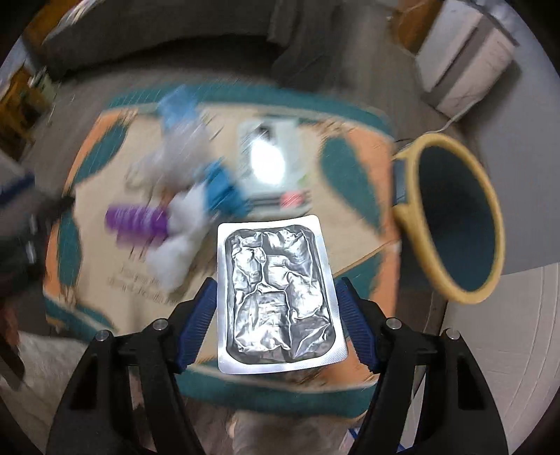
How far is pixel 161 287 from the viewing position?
20.7 centimetres

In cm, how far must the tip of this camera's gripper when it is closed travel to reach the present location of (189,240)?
10.6

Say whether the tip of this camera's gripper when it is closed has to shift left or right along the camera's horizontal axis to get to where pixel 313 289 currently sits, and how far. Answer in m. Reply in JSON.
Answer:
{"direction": "right", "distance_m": 0.018}

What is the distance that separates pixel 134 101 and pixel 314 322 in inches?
16.25

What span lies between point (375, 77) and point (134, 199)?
94.4cm

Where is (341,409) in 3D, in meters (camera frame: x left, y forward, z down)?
(-0.073, 0.171, 0.203)

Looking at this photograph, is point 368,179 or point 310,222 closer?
point 310,222

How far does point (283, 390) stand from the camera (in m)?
0.18

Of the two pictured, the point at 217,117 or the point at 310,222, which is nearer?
the point at 310,222

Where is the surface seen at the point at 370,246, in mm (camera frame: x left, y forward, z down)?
(-104, 222, 19)

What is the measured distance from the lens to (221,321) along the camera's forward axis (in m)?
0.11

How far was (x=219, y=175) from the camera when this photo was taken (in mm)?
192

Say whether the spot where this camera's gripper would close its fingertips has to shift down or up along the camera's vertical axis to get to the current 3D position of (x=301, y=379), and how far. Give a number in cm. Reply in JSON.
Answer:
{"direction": "down", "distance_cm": 11.6}

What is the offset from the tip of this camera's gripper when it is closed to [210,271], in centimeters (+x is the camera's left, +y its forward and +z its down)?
(7.1, 8.8, 0.8)

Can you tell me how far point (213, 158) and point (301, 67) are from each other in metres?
0.63

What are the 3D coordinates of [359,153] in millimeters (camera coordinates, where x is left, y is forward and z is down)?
(-107, 255, -99)

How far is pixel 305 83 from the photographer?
60.7cm

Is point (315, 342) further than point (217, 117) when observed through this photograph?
No

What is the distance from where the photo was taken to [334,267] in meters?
0.22

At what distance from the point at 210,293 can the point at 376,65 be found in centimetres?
110.5

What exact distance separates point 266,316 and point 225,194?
0.12 metres

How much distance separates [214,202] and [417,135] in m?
0.75

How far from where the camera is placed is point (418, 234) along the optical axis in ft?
0.65

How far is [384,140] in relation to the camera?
0.27 m

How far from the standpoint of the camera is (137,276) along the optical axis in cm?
20.8

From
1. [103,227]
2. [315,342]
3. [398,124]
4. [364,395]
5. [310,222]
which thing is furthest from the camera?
[398,124]

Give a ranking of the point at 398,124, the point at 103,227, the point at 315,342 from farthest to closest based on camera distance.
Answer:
1. the point at 398,124
2. the point at 103,227
3. the point at 315,342
